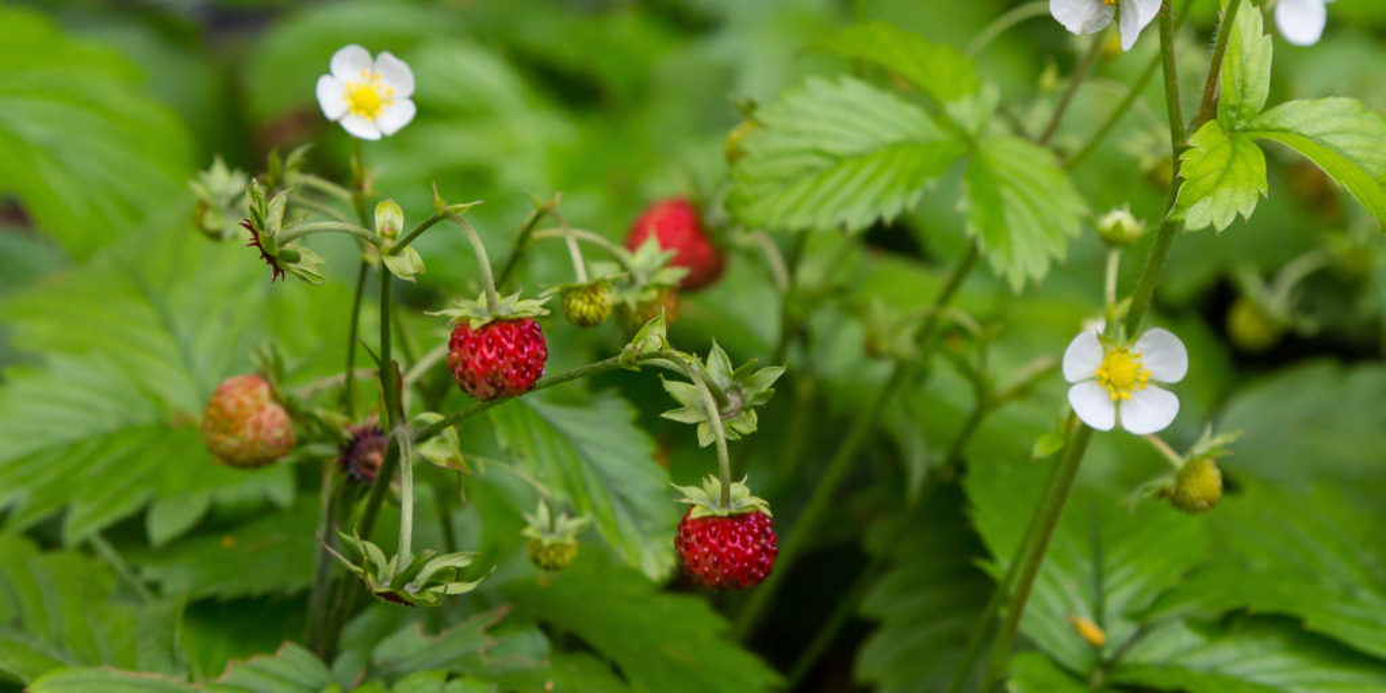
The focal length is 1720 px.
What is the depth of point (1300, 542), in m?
0.294
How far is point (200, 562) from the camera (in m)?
0.258
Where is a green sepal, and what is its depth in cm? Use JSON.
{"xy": [406, 573], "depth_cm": 19.2}
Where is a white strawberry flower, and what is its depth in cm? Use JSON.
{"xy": [1124, 381], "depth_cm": 21.1}
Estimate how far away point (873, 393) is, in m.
0.308
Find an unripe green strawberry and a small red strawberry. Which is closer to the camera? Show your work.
Unripe green strawberry: at (245, 422), depth ≈ 22.9 cm
Small red strawberry: at (726, 538), depth ≈ 19.5 cm
Depths: 19.5 < 22.9
Closer to the camera: small red strawberry
